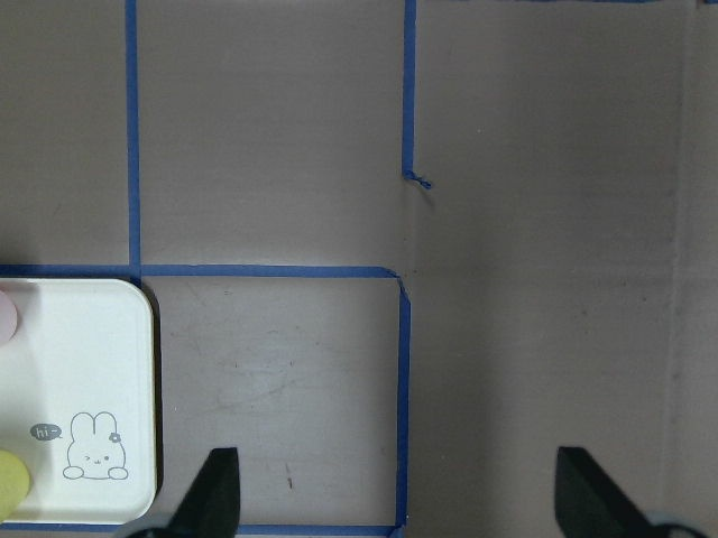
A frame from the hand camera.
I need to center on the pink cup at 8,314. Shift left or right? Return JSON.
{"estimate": "left"}
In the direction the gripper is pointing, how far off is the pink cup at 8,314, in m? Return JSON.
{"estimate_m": 0.287}
